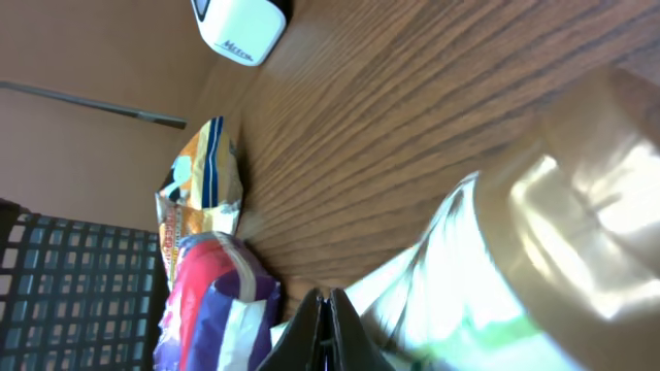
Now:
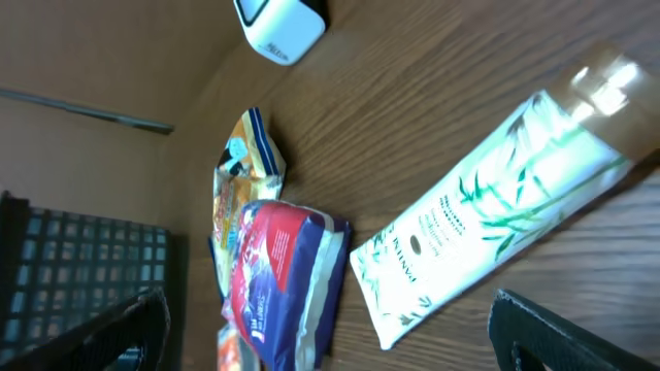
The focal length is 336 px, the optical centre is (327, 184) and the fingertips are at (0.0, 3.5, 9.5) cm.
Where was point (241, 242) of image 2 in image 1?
[172, 287]
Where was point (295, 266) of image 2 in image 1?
[196, 345]
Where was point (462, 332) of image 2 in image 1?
out of view
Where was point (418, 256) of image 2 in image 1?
out of view
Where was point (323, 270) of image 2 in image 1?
[237, 349]
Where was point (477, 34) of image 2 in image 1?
[436, 32]
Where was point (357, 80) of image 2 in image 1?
[307, 91]
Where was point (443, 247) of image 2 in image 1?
out of view
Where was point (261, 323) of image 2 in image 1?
out of view
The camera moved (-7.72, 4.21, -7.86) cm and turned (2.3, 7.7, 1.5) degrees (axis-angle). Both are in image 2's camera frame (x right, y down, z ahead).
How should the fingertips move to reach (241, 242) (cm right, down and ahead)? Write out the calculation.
Match in image 1: (172, 287)
Lens distortion: small
Corrected for the turn = (172, 287) rotated by (-2.3, -7.7, -1.5) degrees = (114, 316)
Disparity in x = 114 - 241 = -127 px
Pixels from centre = 114 - 327 = -213 px
Depth = (focal length · move right - pixels from centre · move ahead) / disparity = (336 · (-7.72) - (-213) · (-7.86)) / (-127) = (-2593.92 - 1674.18) / (-127) = -4268.1 / (-127) = 33.6 cm
Right of the camera = (x - centre x) · depth / focal length = (241 - 327) · 33.6 / 336 = -8.6 cm
Down from the camera = (y - centre y) · depth / focal length = (242 - 184) · 33.6 / 336 = 5.8 cm
From the fingertips = (right, down, depth) - fingertips = (-8.6, 5.8, 33.6) - (0.0, 3.5, 9.5) = (-8.6, 2.3, 24.1) cm
Between the fingers? no
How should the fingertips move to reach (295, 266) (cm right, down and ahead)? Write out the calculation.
Match in image 1: (196, 345)
Lens distortion: small
Corrected for the turn = (196, 345) rotated by (-2.3, -7.7, -1.5) degrees = (142, 378)
Disparity in x = 142 - 295 = -153 px
Pixels from centre = 142 - 327 = -185 px
Depth = (focal length · move right - pixels from centre · move ahead) / disparity = (336 · (-7.72) - (-185) · (-7.86)) / (-153) = (-2593.92 - 1454.1) / (-153) = -4048.02 / (-153) = 26.5 cm
Right of the camera = (x - centre x) · depth / focal length = (295 - 327) · 26.5 / 336 = -2.5 cm
Down from the camera = (y - centre y) · depth / focal length = (266 - 184) · 26.5 / 336 = 6.5 cm
From the fingertips = (right, down, depth) - fingertips = (-2.5, 6.5, 26.5) - (0.0, 3.5, 9.5) = (-2.5, 3.0, 17.0) cm
Between the fingers? no
